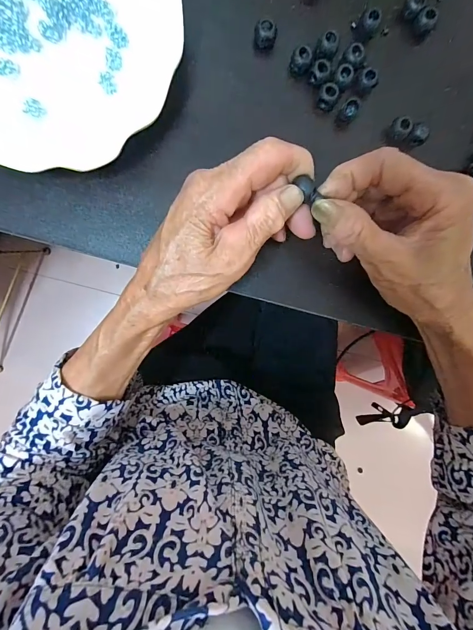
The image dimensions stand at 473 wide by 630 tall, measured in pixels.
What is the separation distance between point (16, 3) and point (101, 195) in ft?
0.443

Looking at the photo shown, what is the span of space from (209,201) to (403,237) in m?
0.115

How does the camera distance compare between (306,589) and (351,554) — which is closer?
(306,589)

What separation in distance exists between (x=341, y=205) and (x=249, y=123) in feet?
0.408

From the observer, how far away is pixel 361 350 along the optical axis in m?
0.959

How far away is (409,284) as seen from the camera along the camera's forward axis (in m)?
0.187

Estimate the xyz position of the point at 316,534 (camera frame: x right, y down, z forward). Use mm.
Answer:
(52, 143, 205)

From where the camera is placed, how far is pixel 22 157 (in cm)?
20.8

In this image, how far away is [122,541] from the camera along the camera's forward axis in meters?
0.177

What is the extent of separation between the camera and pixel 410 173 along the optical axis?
6.85 inches

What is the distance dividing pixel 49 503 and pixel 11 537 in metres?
0.039

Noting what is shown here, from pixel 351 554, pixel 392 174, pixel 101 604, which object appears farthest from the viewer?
pixel 351 554

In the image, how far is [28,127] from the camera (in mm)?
218

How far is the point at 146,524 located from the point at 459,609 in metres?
0.239

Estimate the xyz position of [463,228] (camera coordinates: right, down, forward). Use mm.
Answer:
(128, -49, 177)

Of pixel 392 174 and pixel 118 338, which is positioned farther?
pixel 118 338

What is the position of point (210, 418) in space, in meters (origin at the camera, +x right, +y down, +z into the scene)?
(-0.029, 0.117, 0.356)

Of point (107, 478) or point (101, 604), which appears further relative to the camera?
point (107, 478)

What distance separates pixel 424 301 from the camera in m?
0.191

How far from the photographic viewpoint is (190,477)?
23.2 centimetres

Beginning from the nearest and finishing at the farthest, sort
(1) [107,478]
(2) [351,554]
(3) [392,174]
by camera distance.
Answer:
(3) [392,174], (2) [351,554], (1) [107,478]

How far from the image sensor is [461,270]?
18.7cm

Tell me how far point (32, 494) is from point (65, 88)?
0.966ft
